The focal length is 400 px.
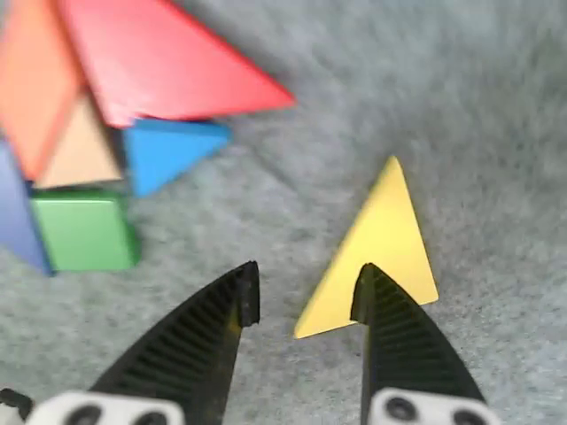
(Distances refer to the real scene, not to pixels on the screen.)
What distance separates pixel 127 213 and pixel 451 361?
0.459 feet

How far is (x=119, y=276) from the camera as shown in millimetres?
191

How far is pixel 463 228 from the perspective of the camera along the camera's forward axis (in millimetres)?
173

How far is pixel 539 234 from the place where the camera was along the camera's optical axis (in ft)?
0.569

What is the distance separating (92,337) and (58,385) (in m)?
0.046

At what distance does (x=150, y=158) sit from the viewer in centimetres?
15.1

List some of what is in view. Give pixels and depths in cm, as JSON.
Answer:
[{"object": "yellow triangle", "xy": [381, 238], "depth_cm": 17.2}]

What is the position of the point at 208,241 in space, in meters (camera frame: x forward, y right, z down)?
(0.179, -0.038, 0.013)

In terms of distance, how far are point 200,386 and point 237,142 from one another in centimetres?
9.8

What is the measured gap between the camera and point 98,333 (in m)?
0.208

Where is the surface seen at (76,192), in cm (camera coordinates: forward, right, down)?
(16.6, -8.9, -0.8)

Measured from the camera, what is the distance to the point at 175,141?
0.483 ft

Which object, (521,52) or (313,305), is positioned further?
(313,305)

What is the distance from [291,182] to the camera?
0.164 metres

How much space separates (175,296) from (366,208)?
0.333 ft

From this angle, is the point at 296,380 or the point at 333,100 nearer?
the point at 333,100

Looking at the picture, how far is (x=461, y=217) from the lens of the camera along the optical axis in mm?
170

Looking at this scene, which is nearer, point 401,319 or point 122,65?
point 401,319
